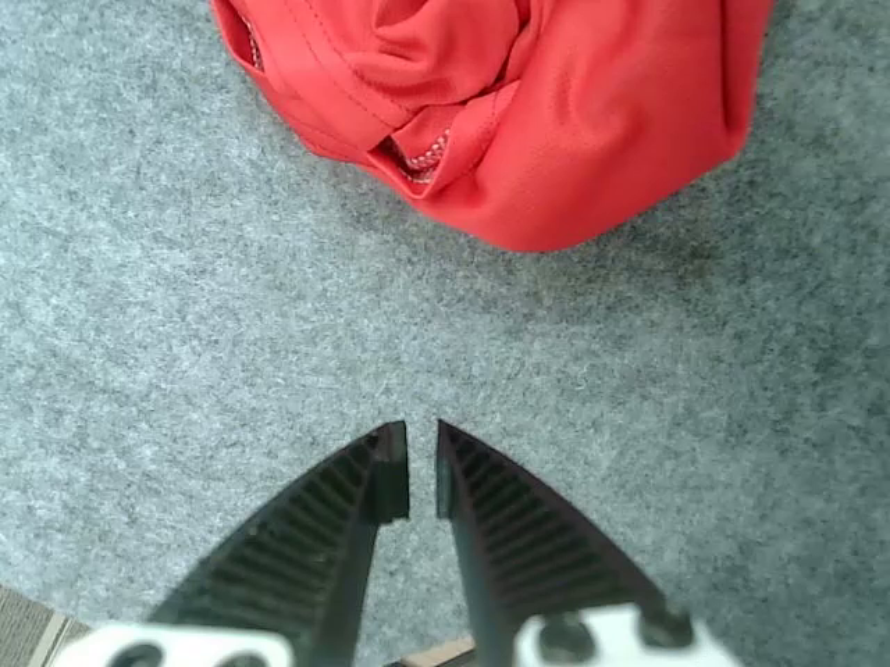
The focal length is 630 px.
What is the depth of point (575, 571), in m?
0.091
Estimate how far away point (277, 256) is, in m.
0.213
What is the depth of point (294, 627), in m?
0.080
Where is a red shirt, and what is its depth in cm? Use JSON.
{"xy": [529, 97], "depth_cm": 15.4}
